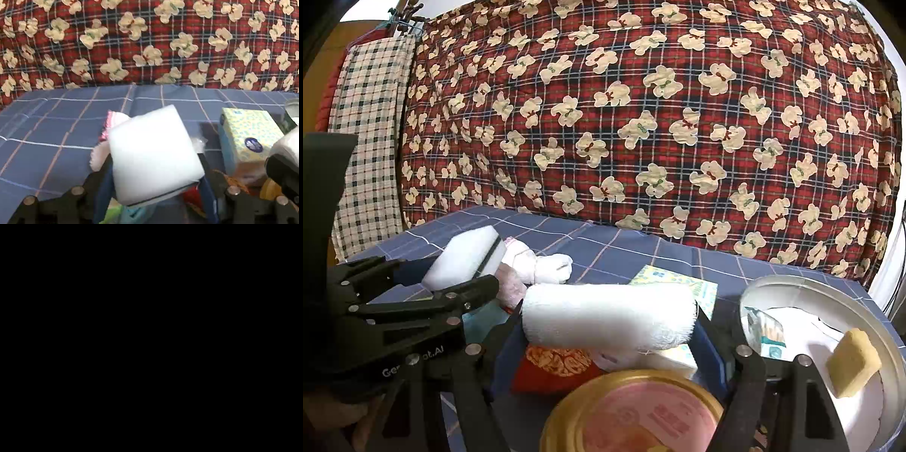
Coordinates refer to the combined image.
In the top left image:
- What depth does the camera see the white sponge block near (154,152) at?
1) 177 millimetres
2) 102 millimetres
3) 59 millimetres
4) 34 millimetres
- 2)
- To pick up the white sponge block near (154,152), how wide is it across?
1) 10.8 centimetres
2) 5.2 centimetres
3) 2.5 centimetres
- 2)
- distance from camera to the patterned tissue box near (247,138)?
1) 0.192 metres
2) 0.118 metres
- 1)
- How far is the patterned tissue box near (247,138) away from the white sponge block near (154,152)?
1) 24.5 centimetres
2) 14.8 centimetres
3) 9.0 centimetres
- 2)
